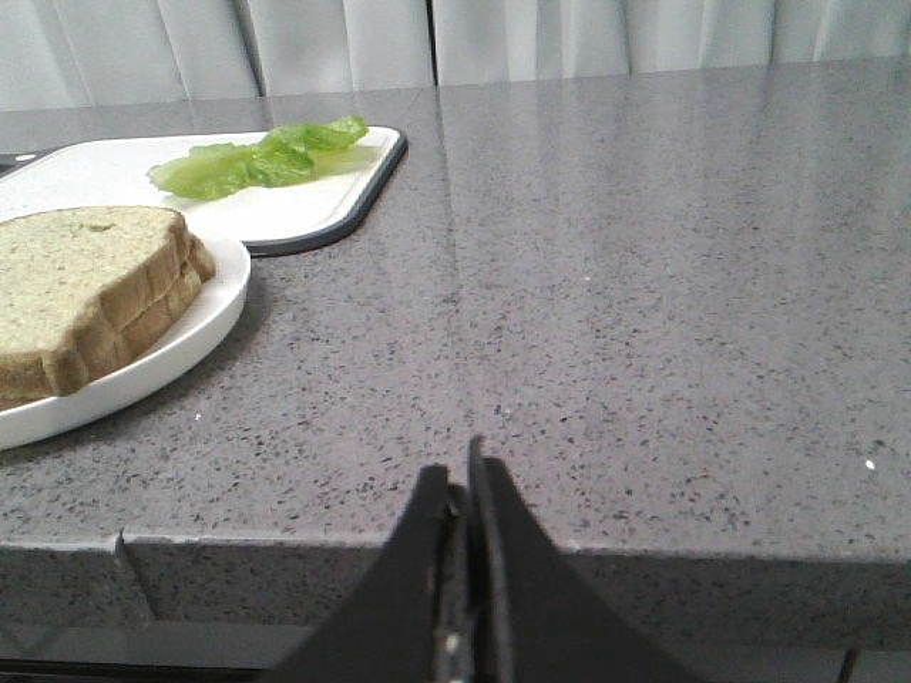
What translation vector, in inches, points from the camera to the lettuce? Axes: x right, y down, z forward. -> (-6.2, -4.0, 18.3)
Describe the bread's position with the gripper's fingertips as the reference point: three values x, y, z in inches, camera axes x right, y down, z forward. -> (-5.7, -2.0, 6.4)
